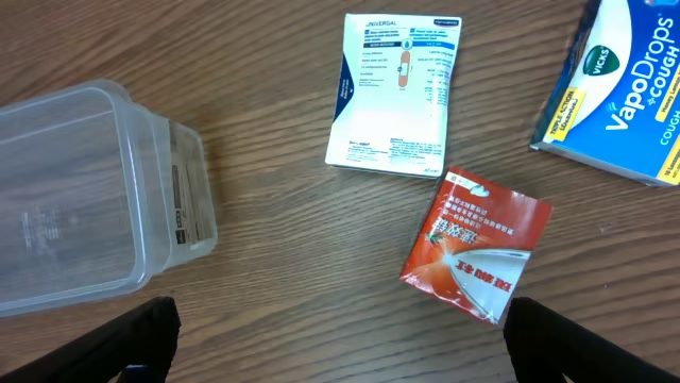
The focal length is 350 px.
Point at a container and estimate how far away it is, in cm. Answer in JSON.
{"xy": [107, 218], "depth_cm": 32.7}
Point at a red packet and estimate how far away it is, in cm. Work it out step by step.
Location: (485, 221)
Endpoints: (448, 302), (501, 188)
Size in the image = √((501 - 448)² + (302 - 188)²) = 126 px
True size ≈ 8.4 cm
Depth = focal length · true size / size in the image = 350 · 8.4 / 126 = 23.3 cm
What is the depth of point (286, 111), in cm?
29.3
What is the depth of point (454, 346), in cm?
26.0
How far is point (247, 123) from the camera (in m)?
0.300
